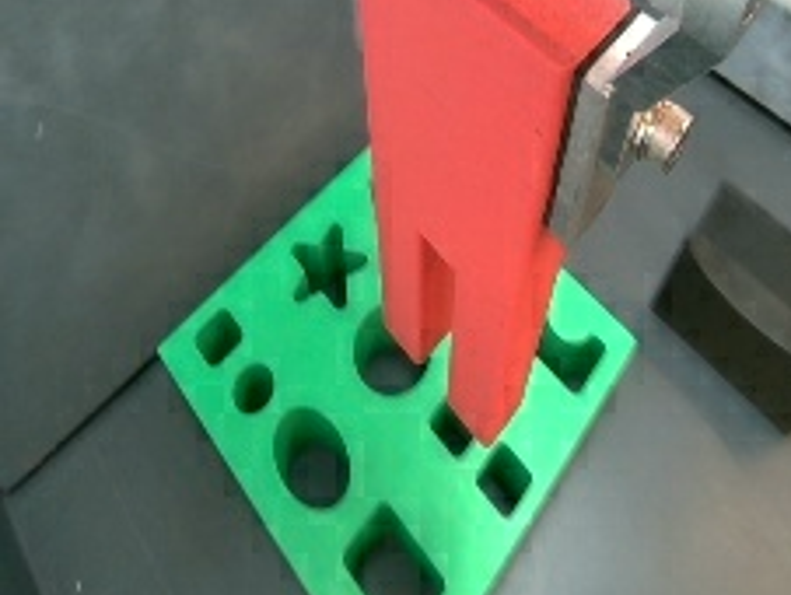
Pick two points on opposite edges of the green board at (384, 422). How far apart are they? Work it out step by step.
Physical size ~ 24.2 cm
Opposite edges: (200, 309), (535, 514)
Apparent size = sqrt((535 - 200)**2 + (514 - 309)**2) = 393 px
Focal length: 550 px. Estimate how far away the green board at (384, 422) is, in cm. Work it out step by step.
Distance = focal length * physical size / apparent size = 550 * 24.2 / 393 = 33.9 cm
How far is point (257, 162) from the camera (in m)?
0.453
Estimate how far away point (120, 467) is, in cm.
37.4
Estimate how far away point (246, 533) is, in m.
0.357
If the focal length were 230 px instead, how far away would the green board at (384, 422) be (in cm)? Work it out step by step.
Distance = focal length * physical size / apparent size = 230 * 24.2 / 393 = 14.2 cm
